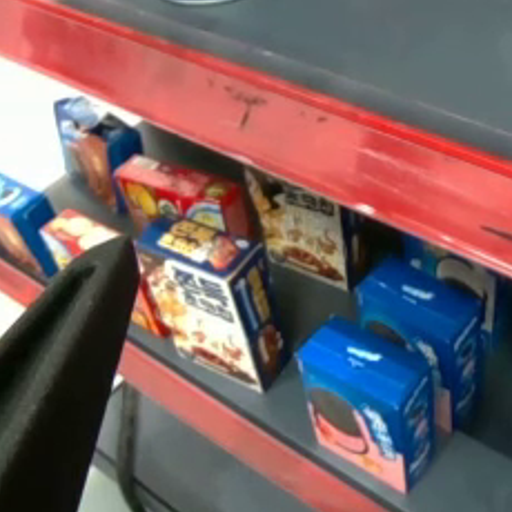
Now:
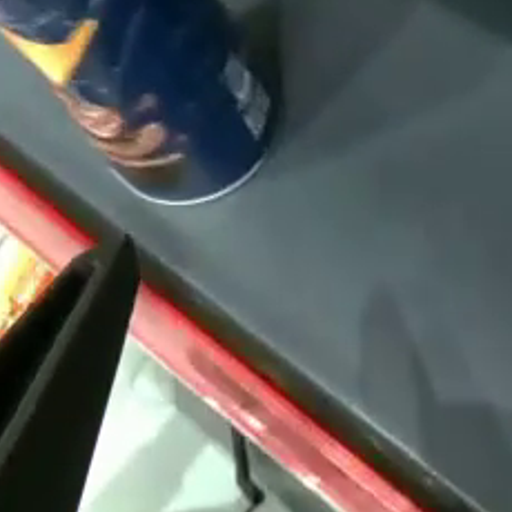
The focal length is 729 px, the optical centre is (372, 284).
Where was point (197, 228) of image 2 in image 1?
[212, 17]
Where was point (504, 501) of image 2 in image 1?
[450, 109]
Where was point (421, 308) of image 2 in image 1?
[382, 35]
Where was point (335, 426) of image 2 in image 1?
[318, 91]
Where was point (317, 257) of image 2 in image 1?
[303, 21]
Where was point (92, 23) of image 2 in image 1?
out of view
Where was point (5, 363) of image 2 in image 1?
on the gripper
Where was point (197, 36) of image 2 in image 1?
out of view
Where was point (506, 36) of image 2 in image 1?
out of view
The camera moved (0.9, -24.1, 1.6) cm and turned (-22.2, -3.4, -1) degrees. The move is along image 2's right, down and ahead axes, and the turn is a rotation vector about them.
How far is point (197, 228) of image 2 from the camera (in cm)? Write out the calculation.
In image 1: (212, 17)
Lens distortion: small
Without the rotation = (212, 17) rotated by (22.2, 3.4, 1) degrees = (230, -376)
Parallax in y = -376 - 228 = -604 px
Pixels from centre = -376 - 284 = -660 px
Depth = (focal length · move down - pixels from centre · move ahead) / parallax = (729 · (-24.1) - (-660) · 1.6) / (-604) = (-17568.9 - (-1056)) / (-604) = -16512.9 / (-604) = 27.3 cm
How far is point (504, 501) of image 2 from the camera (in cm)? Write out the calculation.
In image 1: (450, 109)
Lens distortion: small
Without the rotation = (450, 109) rotated by (22.2, 3.4, 1) degrees = (521, -241)
Parallax in y = -241 - 501 = -742 px
Pixels from centre = -241 - 284 = -525 px
Depth = (focal length · move down - pixels from centre · move ahead) / parallax = (729 · (-24.1) - (-525) · 1.6) / (-742) = (-17568.9 - (-840)) / (-742) = -16728.9 / (-742) = 22.5 cm
